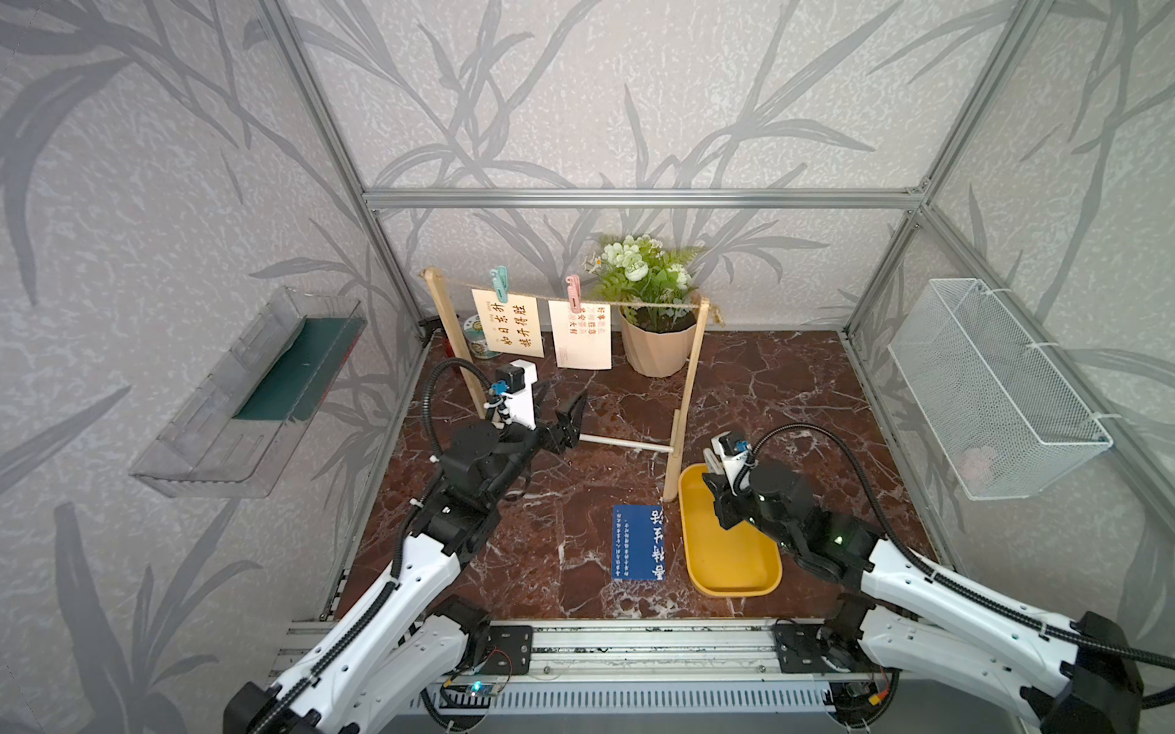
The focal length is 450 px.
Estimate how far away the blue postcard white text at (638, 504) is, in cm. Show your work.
Actual span ≈ 10.2 cm
Endpoints: (612, 504), (663, 505)
Span in pixels = √((663 − 612)² + (505 − 504)²) = 51 px
Depth = focal length × actual span ÷ span in pixels = 450 × 10.2 ÷ 51 = 90.0 cm
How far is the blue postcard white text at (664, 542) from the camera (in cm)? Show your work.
Actual span ≈ 13.6 cm
Endpoints: (663, 505), (666, 579)
Span in pixels = √((666 − 663)² + (579 − 505)²) = 74 px
Depth = focal length × actual span ÷ span in pixels = 450 × 13.6 ÷ 74 = 82.7 cm
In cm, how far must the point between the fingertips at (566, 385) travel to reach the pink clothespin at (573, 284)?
16.3
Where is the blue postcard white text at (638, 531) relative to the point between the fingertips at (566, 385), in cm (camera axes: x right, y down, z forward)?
12.0, 29.1, 17.5
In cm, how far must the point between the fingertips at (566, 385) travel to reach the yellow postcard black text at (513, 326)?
13.7
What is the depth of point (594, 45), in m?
0.77
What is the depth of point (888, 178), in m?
0.95
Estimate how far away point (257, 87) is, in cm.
71.0
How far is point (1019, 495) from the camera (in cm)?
71.4
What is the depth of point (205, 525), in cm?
62.5
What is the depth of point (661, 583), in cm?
81.9
